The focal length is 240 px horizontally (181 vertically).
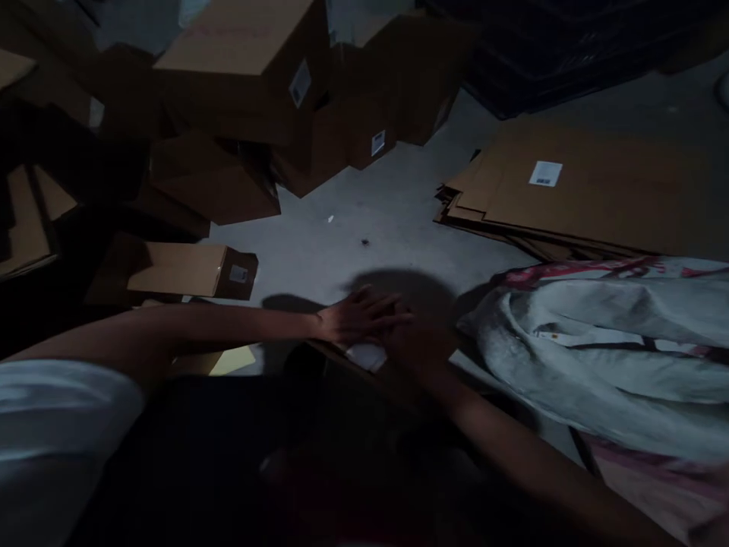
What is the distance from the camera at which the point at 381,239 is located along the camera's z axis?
69.4 centimetres

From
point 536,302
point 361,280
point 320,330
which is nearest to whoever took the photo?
point 536,302

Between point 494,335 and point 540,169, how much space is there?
0.516m

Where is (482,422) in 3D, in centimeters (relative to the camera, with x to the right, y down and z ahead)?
(13.6, 23.6, 30.7)

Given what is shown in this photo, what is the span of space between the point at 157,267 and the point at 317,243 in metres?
0.407

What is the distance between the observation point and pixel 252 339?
294mm

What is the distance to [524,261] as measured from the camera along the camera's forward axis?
68.1cm

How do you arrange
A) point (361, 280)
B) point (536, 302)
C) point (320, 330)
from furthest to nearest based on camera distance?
point (361, 280) > point (320, 330) > point (536, 302)

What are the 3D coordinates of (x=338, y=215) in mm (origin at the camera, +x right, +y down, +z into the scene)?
(-85, -233, 716)

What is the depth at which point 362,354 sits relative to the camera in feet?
1.431

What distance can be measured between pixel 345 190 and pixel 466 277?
19.47 inches

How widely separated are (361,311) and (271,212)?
1.671ft

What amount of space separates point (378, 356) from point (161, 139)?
0.791m

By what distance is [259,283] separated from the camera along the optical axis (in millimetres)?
666

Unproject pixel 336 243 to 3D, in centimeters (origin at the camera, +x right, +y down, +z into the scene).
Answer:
(-8.8, -11.6, 69.6)

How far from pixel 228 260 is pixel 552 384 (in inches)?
25.01

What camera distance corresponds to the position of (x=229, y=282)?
21.07 inches

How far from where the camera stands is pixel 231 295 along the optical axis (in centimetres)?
55.7

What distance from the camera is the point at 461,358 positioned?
2.003 ft

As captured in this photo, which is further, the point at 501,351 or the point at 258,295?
the point at 258,295

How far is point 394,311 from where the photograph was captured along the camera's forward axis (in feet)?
1.426

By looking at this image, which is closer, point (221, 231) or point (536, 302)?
point (536, 302)
